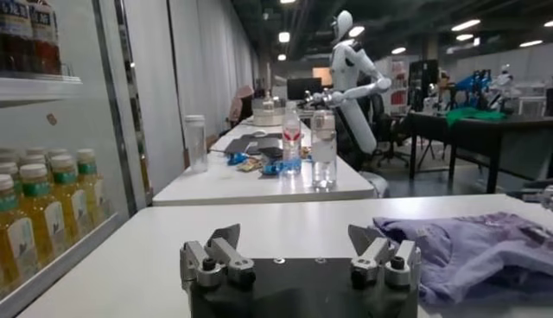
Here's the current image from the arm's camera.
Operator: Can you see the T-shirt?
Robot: yes
